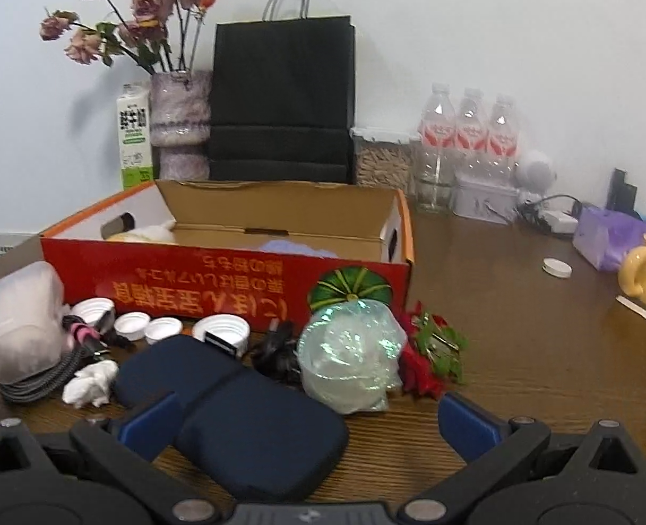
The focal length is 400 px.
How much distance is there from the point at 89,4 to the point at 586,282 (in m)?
1.183

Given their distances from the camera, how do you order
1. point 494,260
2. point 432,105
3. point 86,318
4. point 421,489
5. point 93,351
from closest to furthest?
point 421,489 → point 93,351 → point 86,318 → point 494,260 → point 432,105

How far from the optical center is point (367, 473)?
190 millimetres

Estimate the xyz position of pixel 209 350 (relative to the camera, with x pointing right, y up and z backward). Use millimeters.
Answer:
(-72, -55, -240)

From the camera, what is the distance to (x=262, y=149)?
69.0 centimetres

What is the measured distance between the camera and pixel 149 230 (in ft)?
1.285

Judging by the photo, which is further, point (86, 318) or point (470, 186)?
point (470, 186)

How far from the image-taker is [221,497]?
16.9cm

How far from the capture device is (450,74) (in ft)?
2.226

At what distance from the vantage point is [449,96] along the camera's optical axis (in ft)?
2.264

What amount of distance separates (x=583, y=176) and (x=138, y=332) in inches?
33.30

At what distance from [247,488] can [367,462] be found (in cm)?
7.2

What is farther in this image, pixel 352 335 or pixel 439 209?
pixel 439 209

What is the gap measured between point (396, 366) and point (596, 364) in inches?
8.32

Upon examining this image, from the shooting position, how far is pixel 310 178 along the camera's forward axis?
68.9 centimetres

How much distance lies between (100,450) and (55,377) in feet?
0.697

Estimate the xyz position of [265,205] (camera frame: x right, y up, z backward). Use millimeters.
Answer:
(-74, 75, -505)

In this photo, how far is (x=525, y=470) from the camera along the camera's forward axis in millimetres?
69

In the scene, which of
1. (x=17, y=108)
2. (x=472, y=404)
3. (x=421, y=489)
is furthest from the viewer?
(x=17, y=108)

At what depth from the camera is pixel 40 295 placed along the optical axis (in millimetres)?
234

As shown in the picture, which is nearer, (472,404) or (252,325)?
(472,404)

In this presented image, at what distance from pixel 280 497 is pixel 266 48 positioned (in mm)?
682

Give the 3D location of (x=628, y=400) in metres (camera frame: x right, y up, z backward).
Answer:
(0.249, -0.103, -0.233)
